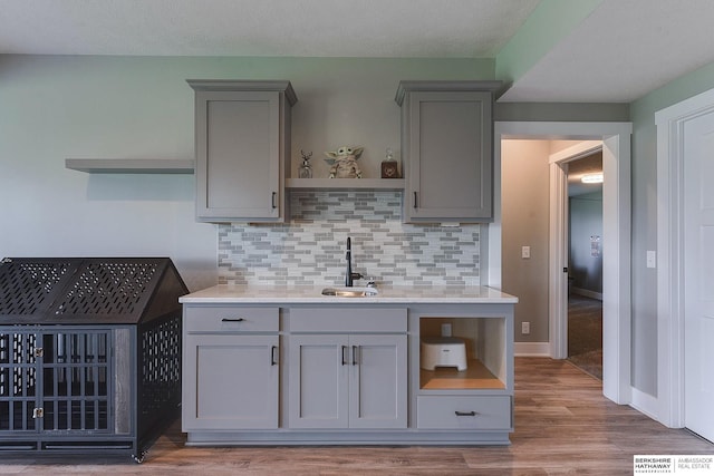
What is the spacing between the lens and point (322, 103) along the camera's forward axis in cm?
307

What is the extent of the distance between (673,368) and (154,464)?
10.1ft

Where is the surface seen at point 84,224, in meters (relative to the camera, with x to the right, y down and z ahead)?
(-1.89, -0.09, 3.03)

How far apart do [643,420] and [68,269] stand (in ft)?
12.2

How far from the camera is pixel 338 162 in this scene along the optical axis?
2936 mm

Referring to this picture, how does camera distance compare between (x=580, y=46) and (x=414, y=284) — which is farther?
(x=414, y=284)

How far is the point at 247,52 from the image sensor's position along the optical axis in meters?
3.02

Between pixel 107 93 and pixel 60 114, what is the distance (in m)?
0.35

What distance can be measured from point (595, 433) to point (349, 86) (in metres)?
2.73

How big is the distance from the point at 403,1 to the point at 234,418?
2.46 meters

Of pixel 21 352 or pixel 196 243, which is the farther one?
pixel 196 243

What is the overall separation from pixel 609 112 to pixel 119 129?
11.3 feet

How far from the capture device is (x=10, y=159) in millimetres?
3016

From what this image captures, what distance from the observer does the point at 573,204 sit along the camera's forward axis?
10305 mm

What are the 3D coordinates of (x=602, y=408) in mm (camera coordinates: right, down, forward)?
(1706, 1184, 3027)

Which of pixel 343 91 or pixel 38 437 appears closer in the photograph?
pixel 38 437

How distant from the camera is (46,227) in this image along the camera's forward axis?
3014 mm

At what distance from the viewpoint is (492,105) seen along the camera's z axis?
274 centimetres

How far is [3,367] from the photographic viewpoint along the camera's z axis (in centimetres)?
229

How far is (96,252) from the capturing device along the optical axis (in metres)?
3.04

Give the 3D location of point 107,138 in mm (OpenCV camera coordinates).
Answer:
(-1734, -690, 3035)
